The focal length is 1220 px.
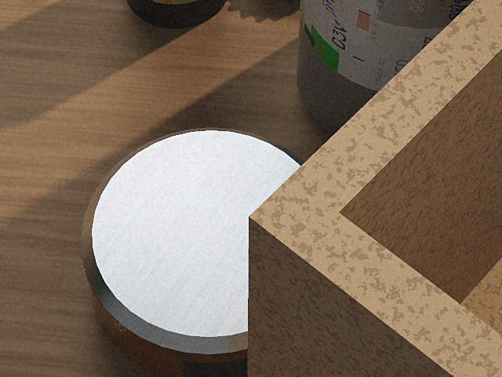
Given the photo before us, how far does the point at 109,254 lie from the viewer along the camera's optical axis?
394mm

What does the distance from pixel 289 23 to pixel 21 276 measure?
0.486 feet

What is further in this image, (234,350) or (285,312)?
(234,350)

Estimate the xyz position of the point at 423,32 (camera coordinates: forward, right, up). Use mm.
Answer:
(391, 55, 50)

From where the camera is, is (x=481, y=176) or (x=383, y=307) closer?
(x=383, y=307)

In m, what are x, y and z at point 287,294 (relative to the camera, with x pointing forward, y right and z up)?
(0.259, 0.008, -0.022)

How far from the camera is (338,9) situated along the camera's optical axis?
15.73 inches

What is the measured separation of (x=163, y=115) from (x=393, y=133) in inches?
8.60

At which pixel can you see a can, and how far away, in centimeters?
(180, 248), 39.5 centimeters

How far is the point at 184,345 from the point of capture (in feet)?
1.246

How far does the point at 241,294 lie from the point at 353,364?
0.130 metres

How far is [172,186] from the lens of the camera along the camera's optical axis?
407 mm

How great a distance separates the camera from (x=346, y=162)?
252mm

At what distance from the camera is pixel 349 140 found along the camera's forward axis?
0.255 metres

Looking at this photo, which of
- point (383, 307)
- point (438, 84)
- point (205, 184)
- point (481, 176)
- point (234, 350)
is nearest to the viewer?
point (383, 307)

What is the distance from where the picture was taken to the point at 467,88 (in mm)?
265

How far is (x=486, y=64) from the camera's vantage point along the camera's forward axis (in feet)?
0.871

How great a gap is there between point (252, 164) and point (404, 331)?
0.185m
